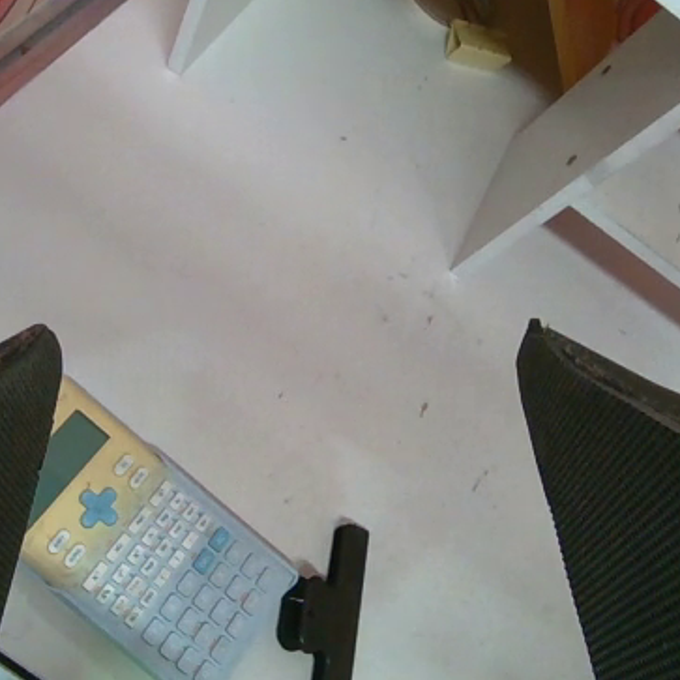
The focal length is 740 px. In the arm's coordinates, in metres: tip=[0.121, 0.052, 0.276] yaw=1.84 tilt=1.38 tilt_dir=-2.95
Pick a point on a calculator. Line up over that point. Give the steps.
Calculator: at (132, 542)
Going straight down, the gripper lands at: (100, 514)
Offset right in the picture ~ 0.016 m
Offset up in the picture ~ -0.013 m
Picture right, in the arm's axes = (cos(yaw), sin(yaw)) = (cos(1.84), sin(1.84)) = (-0.266, 0.964)
Picture up, in the arm's axes = (-sin(yaw), cos(yaw)) = (-0.964, -0.266)
Move = offset right * picture right + offset up * picture up = 0.016 * (-0.266, 0.964) + (-0.013) * (-0.964, -0.266) = (0.008, 0.019) m
Target = tip + move = (0.121, 0.052) + (0.008, 0.019) = (0.129, 0.071) m
Length of the move = sqrt(0.008**2 + 0.019**2) = 0.021 m
Already lined up (within 0.02 m)? 0.021 >= 0.02, so no
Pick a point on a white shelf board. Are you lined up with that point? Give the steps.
White shelf board: at (673, 206)
Going straight down, the gripper lands at: (100, 514)
Offset right in the picture ~ 0.307 m
Offset up in the picture ~ 0.181 m
Picture right, in the arm's axes = (cos(yaw), sin(yaw)) = (cos(1.84), sin(1.84)) = (-0.266, 0.964)
Picture up, in the arm's axes = (-sin(yaw), cos(yaw)) = (-0.964, -0.266)
Move = offset right * picture right + offset up * picture up = 0.307 * (-0.266, 0.964) + 0.181 * (-0.964, -0.266) = (-0.256, 0.248) m
Target = tip + move = (0.121, 0.052) + (-0.256, 0.248) = (-0.135, 0.300) m
Length of the move = sqrt((-0.256)**2 + 0.248**2) = 0.356 m
Lined up (within 0.02 m)? 0.356 >= 0.02, so no
